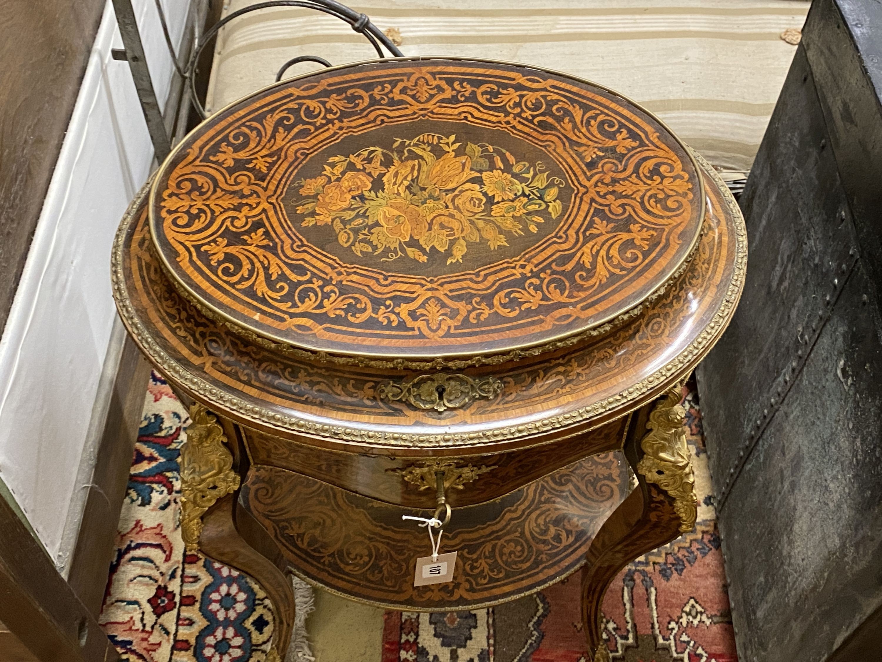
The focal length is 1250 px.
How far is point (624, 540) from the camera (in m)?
1.37
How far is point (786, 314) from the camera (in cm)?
155.9
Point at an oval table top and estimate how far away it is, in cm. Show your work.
Pixel: (435, 429)
Endpoints: (161, 367), (708, 349)
Apparent size = sqrt((708 - 161)^2 + (367 - 349)^2) = 547 px
Physical size: about 49.4 cm
Distance = focal length * physical size / apparent size = 1250 * 49.4 / 547 = 112.9 cm
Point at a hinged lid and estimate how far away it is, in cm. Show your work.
Pixel: (428, 209)
Endpoints: (150, 218), (701, 200)
Apparent size = sqrt((701 - 150)^2 + (218 - 200)^2) = 551 px
Physical size: about 53.7 cm
Distance = focal length * physical size / apparent size = 1250 * 53.7 / 551 = 121.8 cm
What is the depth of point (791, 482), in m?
1.49
